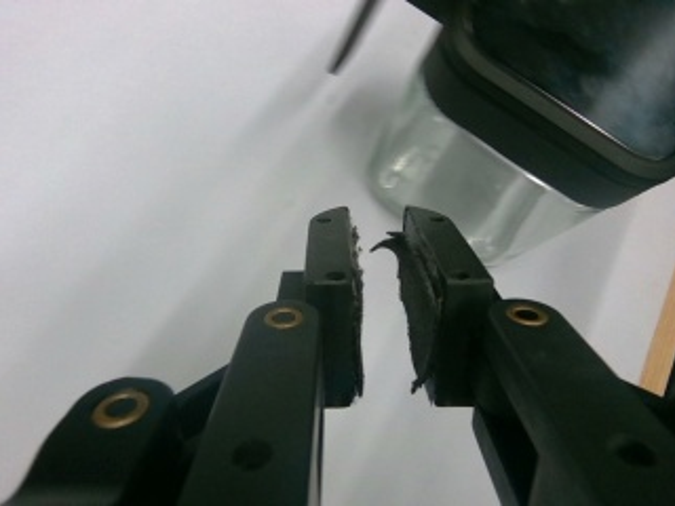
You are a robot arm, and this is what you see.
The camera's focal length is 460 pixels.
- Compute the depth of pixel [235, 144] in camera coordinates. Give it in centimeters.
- It's about 18.9 centimeters away.
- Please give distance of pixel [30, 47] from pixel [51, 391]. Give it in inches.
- roughly 5.3 inches
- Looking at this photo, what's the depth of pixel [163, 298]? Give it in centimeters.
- Roughly 16.4 centimeters.
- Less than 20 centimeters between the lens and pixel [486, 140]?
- Yes.
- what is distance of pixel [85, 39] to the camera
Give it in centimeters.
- Estimated at 19.0 centimeters.
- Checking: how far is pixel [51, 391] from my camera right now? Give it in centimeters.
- Its depth is about 14.8 centimeters.
